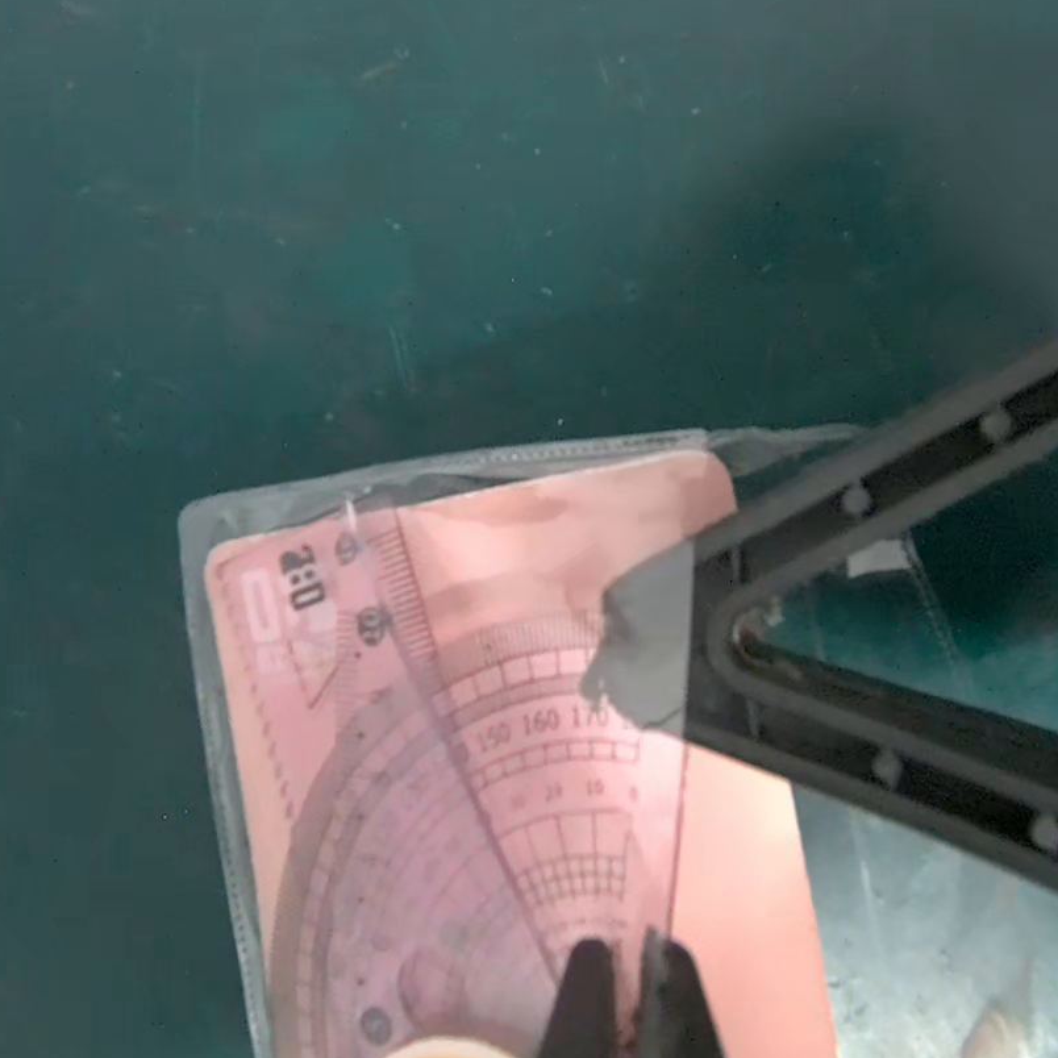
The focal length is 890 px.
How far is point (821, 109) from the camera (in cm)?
15.1
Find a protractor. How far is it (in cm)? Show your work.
Location: (494, 809)
Endpoints: (274, 1013), (643, 733)
Span in pixels = sqrt((643 - 274)^2 + (1013 - 733)^2) = 463 px
Physical span: about 5.5 cm
Depth = focal length * physical span / span in pixels = 890 * 5.5 / 463 = 10.6 cm
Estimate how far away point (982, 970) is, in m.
0.138
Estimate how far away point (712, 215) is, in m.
0.146
